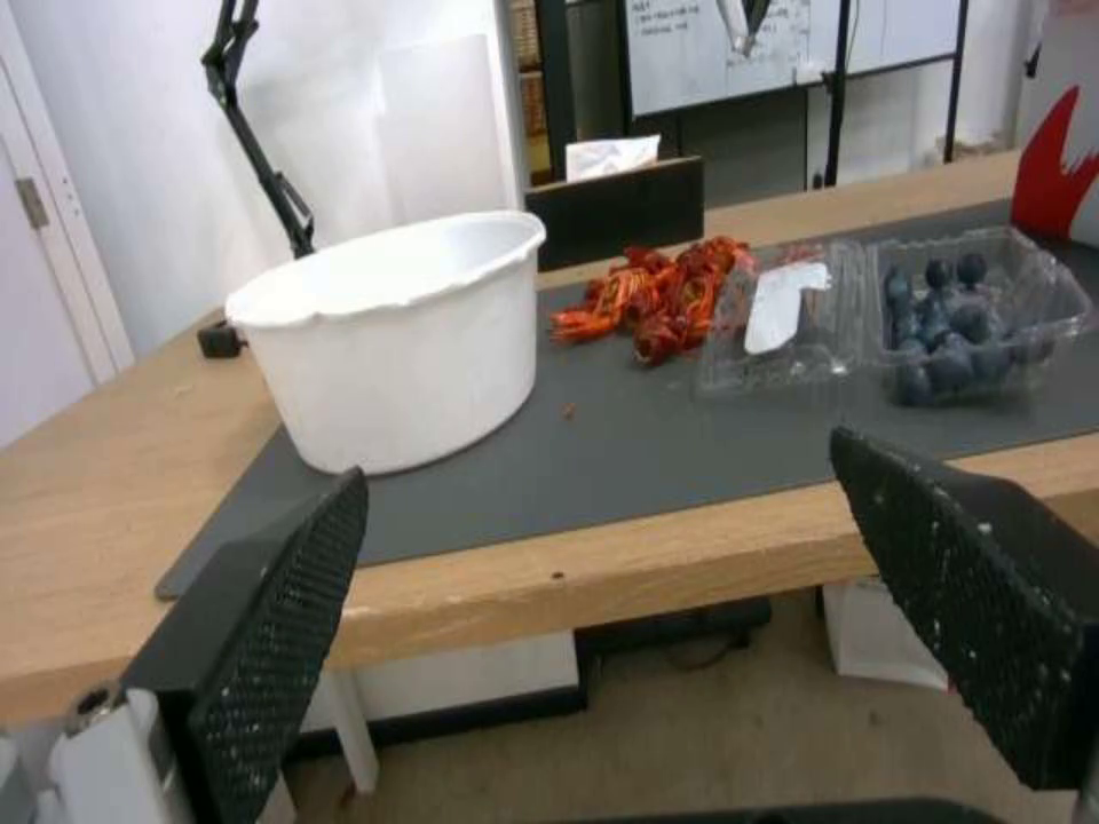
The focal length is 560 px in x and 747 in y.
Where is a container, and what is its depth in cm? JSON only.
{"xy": [390, 339], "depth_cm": 32.0}
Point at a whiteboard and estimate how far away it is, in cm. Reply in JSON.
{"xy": [681, 61], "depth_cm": 234.9}
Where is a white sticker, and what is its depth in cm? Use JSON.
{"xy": [776, 307], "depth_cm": 39.7}
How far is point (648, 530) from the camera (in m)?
0.279
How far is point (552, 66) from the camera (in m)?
0.918
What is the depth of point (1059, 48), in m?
0.480
